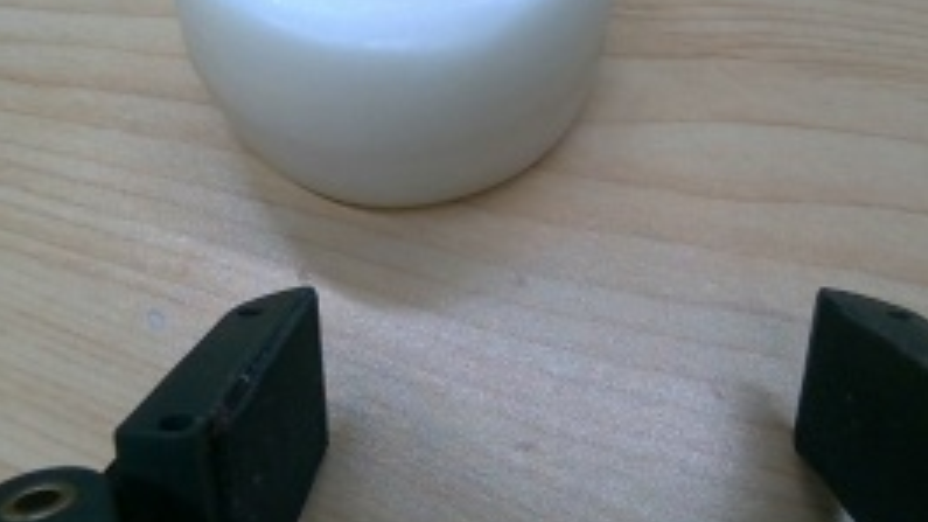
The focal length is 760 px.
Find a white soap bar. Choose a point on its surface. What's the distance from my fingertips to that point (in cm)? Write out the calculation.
Where the fingertips would meet: at (559, 373), depth ≈ 11.2 cm
White soap bar: at (393, 15), depth ≈ 9.5 cm
Ahead = object depth - fingertip depth = 9.5 - 11.2 = -1.7 cm
Right of the fingertips ≈ -2.2 cm
Down from the fingertips ≈ -4.6 cm
Total distance = √(ahead² + right² + down²) = √((-1.7)² + (-2.2)² + (-4.6)²) = 5.4 cm
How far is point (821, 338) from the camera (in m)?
0.088
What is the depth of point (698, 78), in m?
0.139
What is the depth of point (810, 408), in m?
0.096
